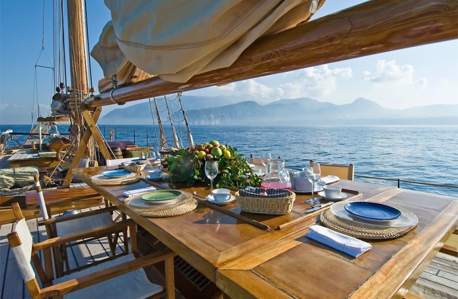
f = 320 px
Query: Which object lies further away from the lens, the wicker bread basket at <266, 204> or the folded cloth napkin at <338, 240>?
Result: The wicker bread basket.
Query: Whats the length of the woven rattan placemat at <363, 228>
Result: 33.2 centimetres.
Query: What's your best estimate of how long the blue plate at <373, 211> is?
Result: 22.6 centimetres.
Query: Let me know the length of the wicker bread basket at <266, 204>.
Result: 22.0 centimetres.
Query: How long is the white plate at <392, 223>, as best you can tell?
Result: 33.5 centimetres.
